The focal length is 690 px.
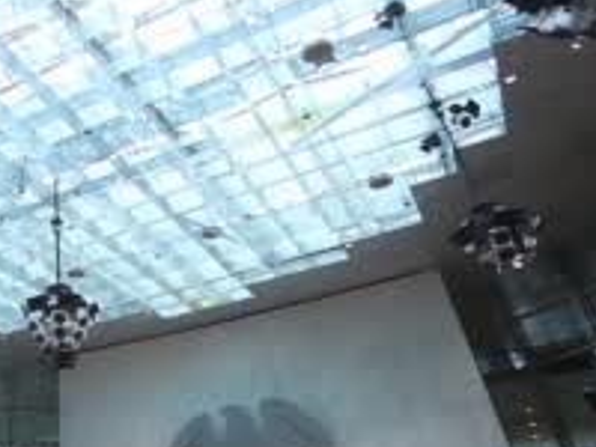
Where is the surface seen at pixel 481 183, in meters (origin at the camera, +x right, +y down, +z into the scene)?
(3.28, -0.90, 15.63)

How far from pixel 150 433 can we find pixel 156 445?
0.36 m

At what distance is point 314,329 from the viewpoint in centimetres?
2034

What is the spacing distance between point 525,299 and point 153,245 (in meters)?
9.31

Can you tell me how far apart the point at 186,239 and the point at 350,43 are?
7303 mm

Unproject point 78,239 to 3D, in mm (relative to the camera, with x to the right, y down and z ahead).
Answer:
(-5002, 435, 15490)

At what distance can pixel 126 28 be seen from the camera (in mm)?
9787

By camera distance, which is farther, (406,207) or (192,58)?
(406,207)

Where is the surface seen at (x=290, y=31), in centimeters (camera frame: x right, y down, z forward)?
(-17, -296, 1092)

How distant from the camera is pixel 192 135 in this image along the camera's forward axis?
12.9 m

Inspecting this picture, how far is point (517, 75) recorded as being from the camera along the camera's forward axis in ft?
40.9

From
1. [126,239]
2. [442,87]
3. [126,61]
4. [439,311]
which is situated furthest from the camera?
[439,311]

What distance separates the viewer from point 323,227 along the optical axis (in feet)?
56.7

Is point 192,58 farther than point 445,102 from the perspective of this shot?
No

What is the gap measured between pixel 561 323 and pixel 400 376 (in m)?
3.90

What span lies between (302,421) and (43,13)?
13407 millimetres

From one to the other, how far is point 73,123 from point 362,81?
197 inches

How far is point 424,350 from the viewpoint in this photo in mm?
19128

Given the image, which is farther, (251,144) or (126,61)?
(251,144)

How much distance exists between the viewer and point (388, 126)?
14065mm

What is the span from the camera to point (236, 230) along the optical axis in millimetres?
16365

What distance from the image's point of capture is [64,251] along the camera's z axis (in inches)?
627

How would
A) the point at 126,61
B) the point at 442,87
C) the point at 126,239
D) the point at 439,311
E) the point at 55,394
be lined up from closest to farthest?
1. the point at 126,61
2. the point at 442,87
3. the point at 126,239
4. the point at 439,311
5. the point at 55,394
